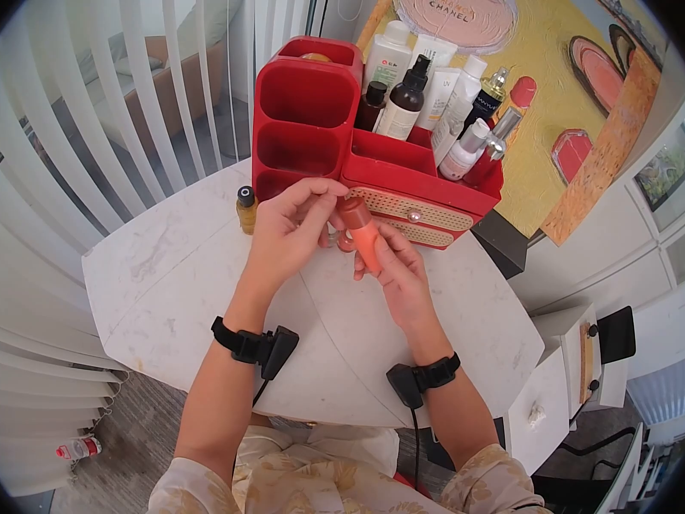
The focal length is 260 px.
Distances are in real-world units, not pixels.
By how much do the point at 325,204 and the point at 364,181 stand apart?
0.073 meters

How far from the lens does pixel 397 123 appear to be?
0.286 metres

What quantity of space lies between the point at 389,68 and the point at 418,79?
0.224 feet

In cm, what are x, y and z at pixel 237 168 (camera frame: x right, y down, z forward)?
(-19.6, -16.6, 44.7)

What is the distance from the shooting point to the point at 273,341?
29.9 centimetres

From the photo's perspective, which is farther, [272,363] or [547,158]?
[547,158]

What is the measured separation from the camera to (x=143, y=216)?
1.211 feet

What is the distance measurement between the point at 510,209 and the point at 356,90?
67.9cm

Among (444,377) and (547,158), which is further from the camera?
(547,158)

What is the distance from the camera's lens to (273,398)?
12.47 inches

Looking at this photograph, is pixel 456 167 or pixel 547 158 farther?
pixel 547 158

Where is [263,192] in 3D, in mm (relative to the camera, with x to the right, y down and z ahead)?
(-117, -96, 371)

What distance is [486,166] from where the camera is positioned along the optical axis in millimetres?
338

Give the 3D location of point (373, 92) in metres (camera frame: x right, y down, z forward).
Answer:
(0.038, -0.194, 0.266)

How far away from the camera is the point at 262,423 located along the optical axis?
0.457 metres

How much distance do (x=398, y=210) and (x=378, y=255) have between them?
0.288ft

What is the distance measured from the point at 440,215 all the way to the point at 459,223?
3.8 centimetres

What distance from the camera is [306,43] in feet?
0.878

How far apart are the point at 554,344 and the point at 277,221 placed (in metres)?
1.097

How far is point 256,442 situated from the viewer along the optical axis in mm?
399

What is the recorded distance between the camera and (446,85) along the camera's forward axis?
0.887 ft
